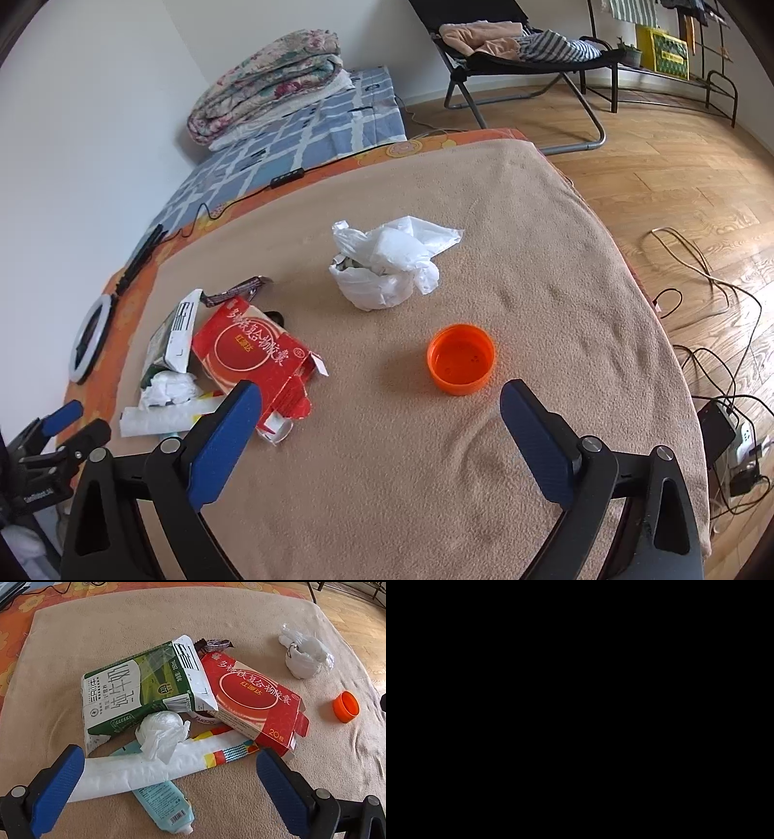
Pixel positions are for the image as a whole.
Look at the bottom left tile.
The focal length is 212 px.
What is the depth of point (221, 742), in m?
0.207
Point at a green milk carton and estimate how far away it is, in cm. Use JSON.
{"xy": [140, 691], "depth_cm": 19.6}
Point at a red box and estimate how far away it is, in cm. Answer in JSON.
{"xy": [253, 697], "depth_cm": 21.9}
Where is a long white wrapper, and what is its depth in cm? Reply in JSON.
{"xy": [153, 773], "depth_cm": 17.5}
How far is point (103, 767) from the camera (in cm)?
16.9
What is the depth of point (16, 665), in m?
0.273
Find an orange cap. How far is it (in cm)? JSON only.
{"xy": [345, 707], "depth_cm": 24.1}
